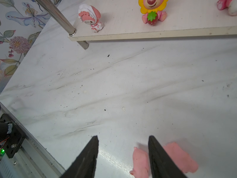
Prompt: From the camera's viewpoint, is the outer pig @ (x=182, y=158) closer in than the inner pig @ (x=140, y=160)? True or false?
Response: True.

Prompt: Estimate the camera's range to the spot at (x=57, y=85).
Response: ~0.368 m.

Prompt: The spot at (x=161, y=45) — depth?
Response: ~0.254 m.

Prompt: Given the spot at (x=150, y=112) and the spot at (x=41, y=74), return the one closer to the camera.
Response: The spot at (x=150, y=112).

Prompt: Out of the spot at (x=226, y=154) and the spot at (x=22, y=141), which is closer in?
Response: The spot at (x=226, y=154).

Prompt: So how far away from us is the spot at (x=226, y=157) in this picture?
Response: ~0.152 m.

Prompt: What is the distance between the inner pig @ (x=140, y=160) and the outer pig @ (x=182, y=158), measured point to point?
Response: ~0.065 m.

